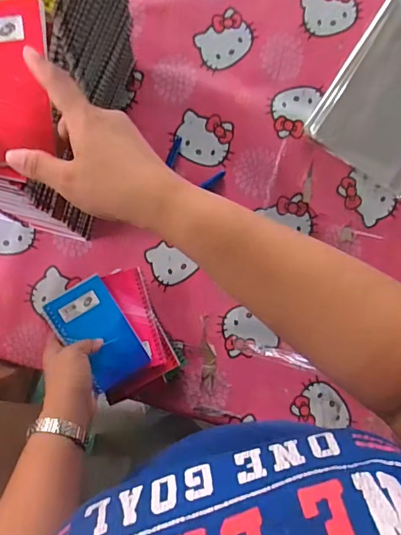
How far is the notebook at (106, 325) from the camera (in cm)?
56.6
